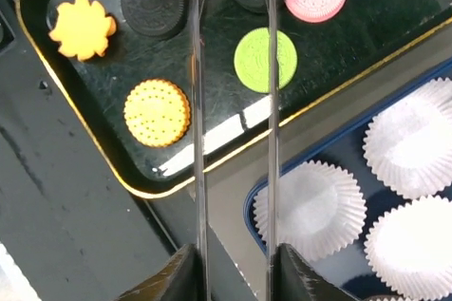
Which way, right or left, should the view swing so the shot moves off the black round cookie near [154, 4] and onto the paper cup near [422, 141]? right
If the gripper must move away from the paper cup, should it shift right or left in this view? left
